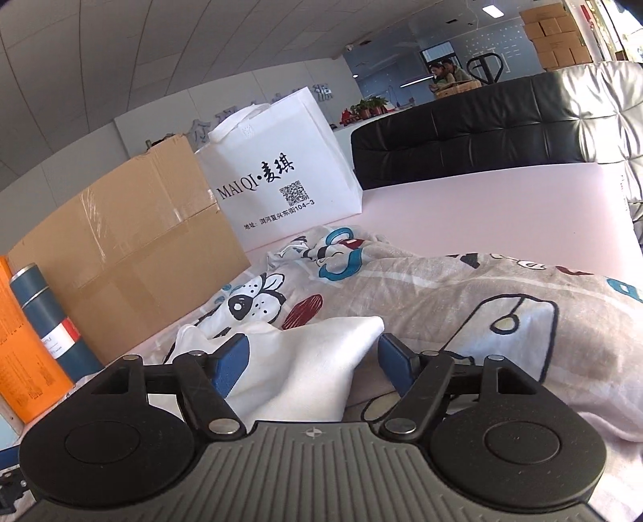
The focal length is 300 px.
Q1. How far is point (x=526, y=120) from where the picture was taken? Roughly is fine. Tell me briefly.
A1. Estimated at 87 cm.

Q2. Point (x=117, y=255) — depth? Roughly is fine. Tell me briefly.
A2. Estimated at 42 cm.

Q3. Which is nearest the camera out of point (x=107, y=130) and point (x=183, y=240)? Tell me briefly.
A3. Point (x=183, y=240), by the look of it.

